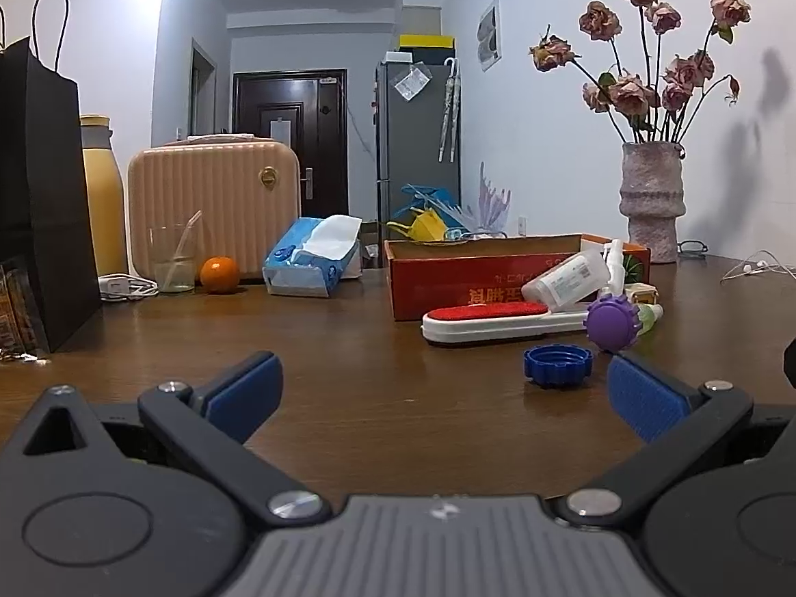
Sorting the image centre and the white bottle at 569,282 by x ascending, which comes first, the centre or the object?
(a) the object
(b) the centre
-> (b)
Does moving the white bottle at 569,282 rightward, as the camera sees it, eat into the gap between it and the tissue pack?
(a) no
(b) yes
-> (a)
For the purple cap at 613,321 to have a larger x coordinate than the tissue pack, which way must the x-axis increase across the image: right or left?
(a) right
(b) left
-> (a)
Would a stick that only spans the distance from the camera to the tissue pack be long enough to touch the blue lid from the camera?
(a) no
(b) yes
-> (b)
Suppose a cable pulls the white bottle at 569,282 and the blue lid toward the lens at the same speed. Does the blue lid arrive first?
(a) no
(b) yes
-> (b)
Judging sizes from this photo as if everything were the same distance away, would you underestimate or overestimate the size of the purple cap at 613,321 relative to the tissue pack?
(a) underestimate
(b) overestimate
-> (b)
